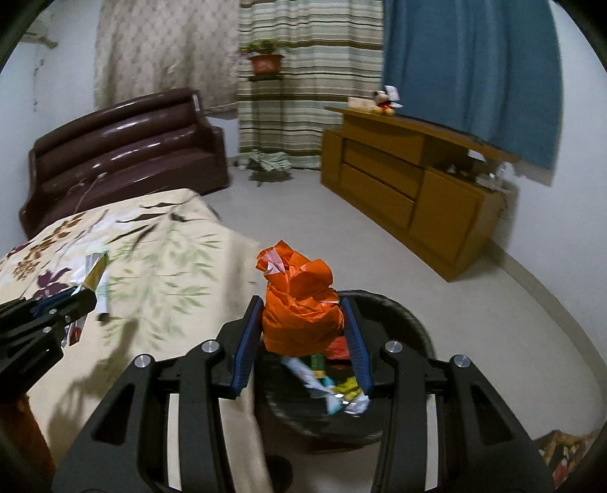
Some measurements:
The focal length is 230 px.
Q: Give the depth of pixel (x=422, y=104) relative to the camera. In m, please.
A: Approx. 1.298 metres.
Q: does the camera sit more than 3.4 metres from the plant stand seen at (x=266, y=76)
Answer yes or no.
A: No.
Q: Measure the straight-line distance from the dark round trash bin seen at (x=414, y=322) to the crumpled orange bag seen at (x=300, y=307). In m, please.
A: Approx. 0.285 metres.
